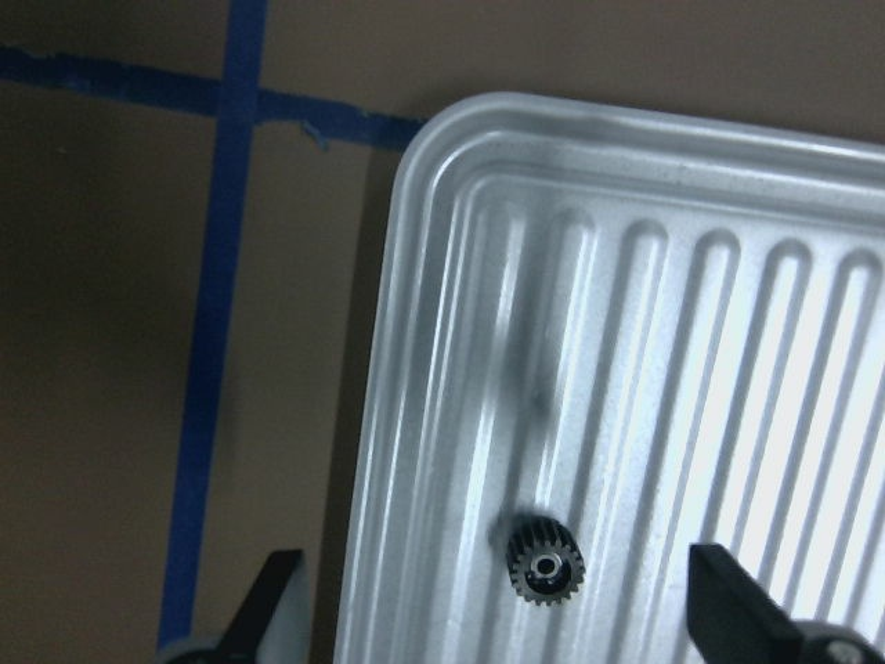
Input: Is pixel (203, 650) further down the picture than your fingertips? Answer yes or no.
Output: yes
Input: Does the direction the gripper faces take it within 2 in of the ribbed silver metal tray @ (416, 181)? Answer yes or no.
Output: no
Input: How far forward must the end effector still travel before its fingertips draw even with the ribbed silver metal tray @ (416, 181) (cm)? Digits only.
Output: 1.5
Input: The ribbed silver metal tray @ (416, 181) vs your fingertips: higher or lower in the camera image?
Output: higher
